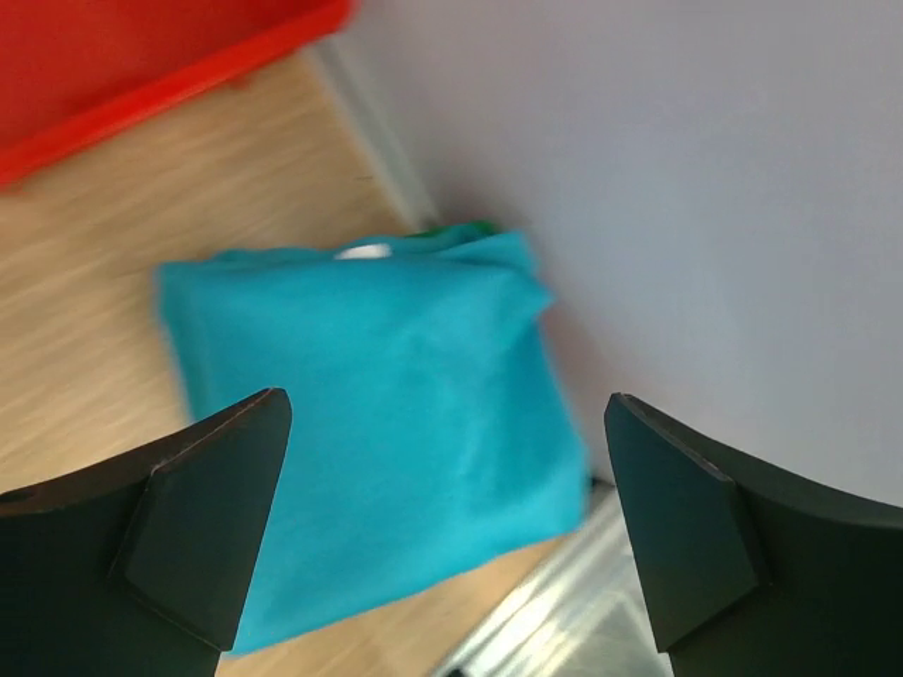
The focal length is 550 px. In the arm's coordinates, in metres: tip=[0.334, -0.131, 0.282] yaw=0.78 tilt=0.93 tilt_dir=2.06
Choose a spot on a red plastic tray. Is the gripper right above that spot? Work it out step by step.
Red plastic tray: pixel (89, 66)
Spot straight below the gripper: (339, 368)
Gap right in the picture ≈ -0.139 m
Gap up in the picture ≈ 0.180 m
Picture right, in the arm's axes = (cos(yaw), sin(yaw)) = (cos(0.78), sin(0.78)) = (0.711, 0.703)
Picture up, in the arm's axes = (-sin(yaw), cos(yaw)) = (-0.703, 0.711)
Move = gap right · picture right + gap up · picture up = -0.139 · (0.711, 0.703) + 0.180 · (-0.703, 0.711) = (-0.225, 0.030) m
Goal = tip + move = (0.334, -0.131) + (-0.225, 0.030) = (0.109, -0.101) m
Length of the move = √((-0.225)² + 0.030²) = 0.227 m
Lined up (within 0.02 m)? 0.227 ≥ 0.02, so no
